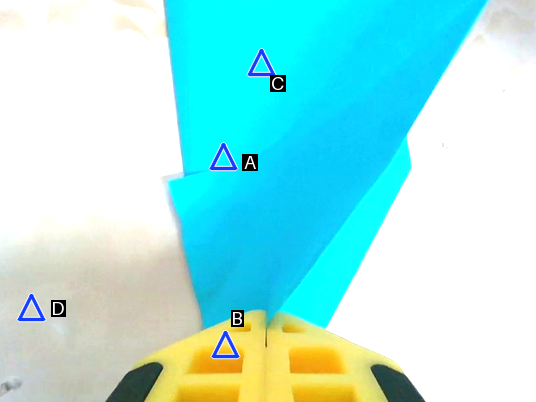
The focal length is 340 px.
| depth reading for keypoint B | 7.1 cm |
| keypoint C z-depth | 12.8 cm |
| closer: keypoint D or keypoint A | keypoint D |
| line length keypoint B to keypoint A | 6.5 cm |
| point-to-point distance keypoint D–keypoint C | 10.9 cm |
